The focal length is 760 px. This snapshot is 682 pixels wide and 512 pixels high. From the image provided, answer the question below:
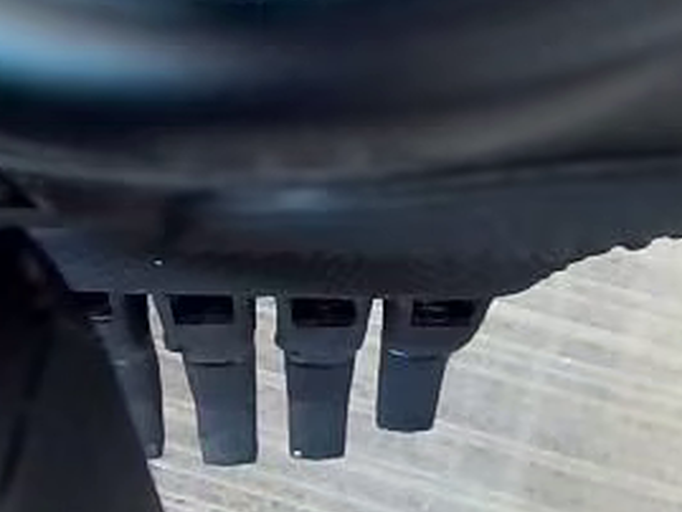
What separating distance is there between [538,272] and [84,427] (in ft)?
0.185

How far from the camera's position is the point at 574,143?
71 millimetres

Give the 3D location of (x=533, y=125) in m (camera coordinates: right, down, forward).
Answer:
(0.016, -0.011, 0.068)

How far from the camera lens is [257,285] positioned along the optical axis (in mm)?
89

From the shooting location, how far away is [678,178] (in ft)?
0.253

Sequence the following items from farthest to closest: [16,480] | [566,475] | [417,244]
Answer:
[566,475] > [417,244] > [16,480]

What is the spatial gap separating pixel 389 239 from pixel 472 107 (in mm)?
17

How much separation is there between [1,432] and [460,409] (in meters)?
0.666

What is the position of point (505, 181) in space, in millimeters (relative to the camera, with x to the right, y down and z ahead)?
(15, -7, 74)

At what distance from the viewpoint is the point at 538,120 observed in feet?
0.223

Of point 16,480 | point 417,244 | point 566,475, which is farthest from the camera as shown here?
point 566,475

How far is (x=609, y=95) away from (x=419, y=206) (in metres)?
0.019

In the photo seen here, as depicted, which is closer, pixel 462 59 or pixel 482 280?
pixel 462 59

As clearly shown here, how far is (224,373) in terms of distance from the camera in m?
0.144

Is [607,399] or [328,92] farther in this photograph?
[607,399]

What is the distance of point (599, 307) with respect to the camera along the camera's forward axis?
0.718 meters

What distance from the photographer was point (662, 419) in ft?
2.252

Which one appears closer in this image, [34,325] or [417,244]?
[34,325]

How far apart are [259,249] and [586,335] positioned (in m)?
0.678

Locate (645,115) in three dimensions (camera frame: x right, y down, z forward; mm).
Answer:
(27, -12, 70)

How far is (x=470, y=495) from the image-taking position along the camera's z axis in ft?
2.181

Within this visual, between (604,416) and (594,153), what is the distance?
0.668 metres

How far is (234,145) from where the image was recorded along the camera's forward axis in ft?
0.206
